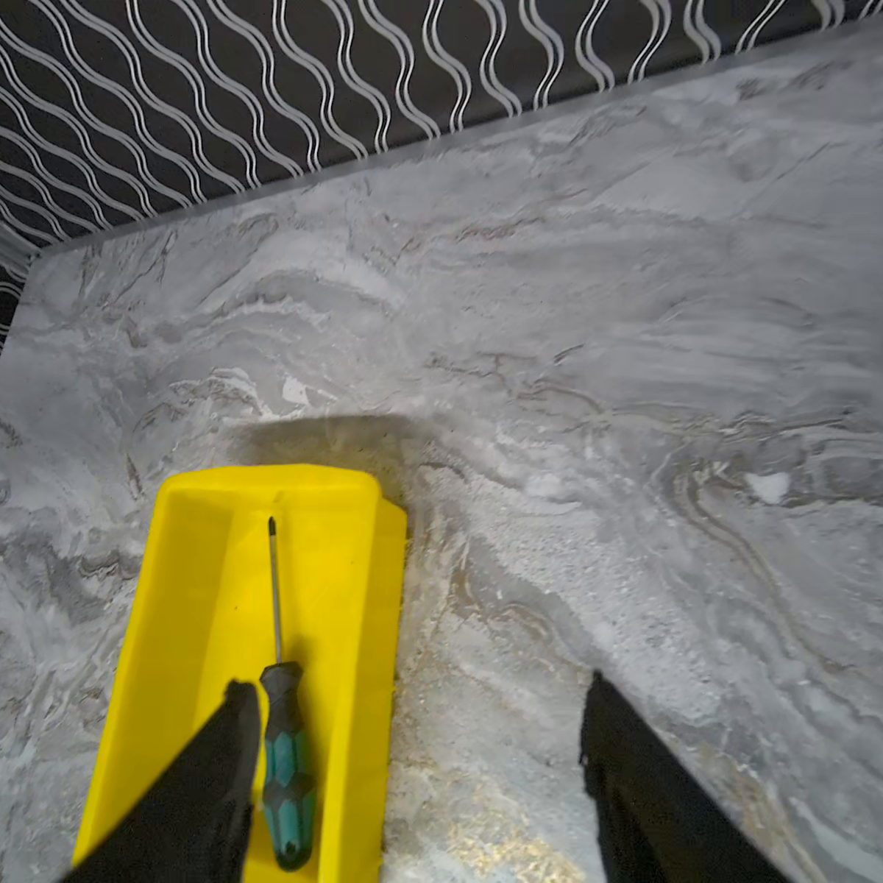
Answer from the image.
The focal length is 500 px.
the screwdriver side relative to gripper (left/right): left
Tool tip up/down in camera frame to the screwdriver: down
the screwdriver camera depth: 30.6 cm
